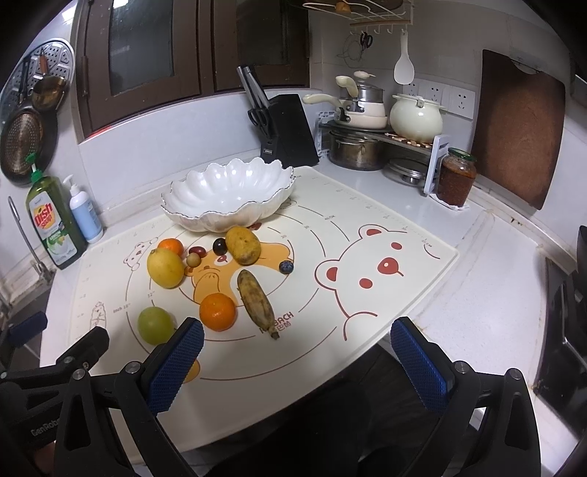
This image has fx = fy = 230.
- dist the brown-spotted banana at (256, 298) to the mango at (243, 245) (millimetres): 99
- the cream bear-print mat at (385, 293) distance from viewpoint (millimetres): 292
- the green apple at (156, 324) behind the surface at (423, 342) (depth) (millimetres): 138
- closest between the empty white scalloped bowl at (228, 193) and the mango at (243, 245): mango
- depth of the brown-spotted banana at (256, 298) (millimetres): 262
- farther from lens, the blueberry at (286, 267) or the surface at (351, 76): surface at (351, 76)
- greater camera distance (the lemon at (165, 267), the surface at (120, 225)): surface at (120, 225)
